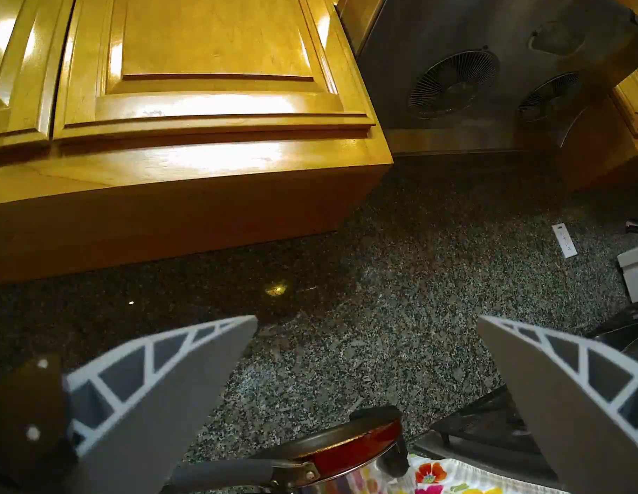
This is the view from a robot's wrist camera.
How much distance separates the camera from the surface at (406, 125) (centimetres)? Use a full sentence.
The surface at (406, 125) sits 78.6 cm from the camera.
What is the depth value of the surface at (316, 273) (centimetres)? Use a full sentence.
The camera sees the surface at (316, 273) at a depth of 70.6 cm.
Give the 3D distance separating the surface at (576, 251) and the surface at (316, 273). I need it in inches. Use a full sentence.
In the real scene, the surface at (576, 251) and the surface at (316, 273) are separated by 34.3 in, point to point.
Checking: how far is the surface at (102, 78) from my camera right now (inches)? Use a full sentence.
The range from the camera to the surface at (102, 78) is 15.3 in.
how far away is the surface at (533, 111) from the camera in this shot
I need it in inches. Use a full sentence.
The range from the camera to the surface at (533, 111) is 33.5 in.
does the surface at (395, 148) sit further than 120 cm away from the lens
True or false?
False.
